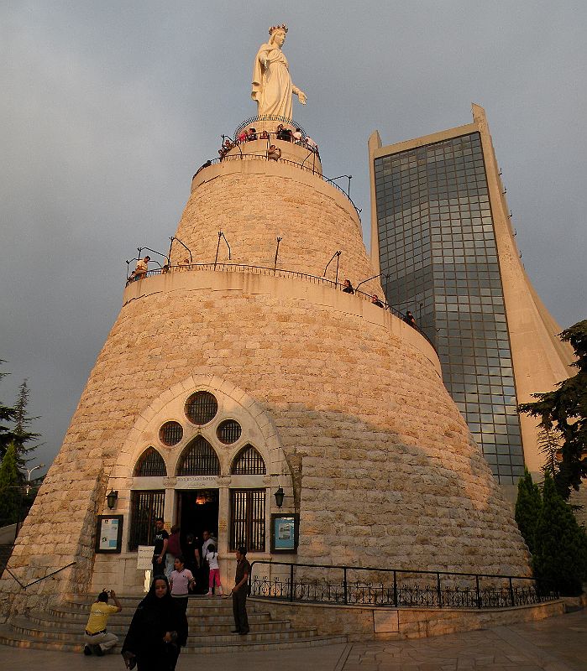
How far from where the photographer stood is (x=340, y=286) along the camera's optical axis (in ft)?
68.4

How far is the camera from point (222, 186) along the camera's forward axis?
23359mm

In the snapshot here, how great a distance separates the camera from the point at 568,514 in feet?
59.9

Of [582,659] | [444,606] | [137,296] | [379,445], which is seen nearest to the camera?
[582,659]

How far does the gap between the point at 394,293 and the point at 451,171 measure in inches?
434

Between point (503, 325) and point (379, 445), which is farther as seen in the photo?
point (503, 325)

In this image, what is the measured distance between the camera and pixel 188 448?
14.3m

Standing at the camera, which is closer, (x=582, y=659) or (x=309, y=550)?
(x=582, y=659)

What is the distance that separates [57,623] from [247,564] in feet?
13.3

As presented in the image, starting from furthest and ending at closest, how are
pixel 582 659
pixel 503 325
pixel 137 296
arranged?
1. pixel 503 325
2. pixel 137 296
3. pixel 582 659

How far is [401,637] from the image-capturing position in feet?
34.4

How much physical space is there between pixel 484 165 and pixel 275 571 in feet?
130

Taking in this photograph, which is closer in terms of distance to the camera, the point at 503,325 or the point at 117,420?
the point at 117,420

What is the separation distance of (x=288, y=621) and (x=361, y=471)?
416cm

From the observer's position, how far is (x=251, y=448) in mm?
14023

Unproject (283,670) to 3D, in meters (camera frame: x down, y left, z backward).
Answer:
(4.48, 0.13, -7.73)

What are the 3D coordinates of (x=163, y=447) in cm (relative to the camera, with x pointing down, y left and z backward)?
(275, 320, -1421)

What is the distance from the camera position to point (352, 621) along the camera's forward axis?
1058cm

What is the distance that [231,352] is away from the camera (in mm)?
15391

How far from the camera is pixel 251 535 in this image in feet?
43.9

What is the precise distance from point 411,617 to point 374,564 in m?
1.96

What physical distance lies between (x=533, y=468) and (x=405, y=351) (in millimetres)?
20038

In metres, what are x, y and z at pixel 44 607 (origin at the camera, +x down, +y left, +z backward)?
(5.87, 5.37, -12.47)
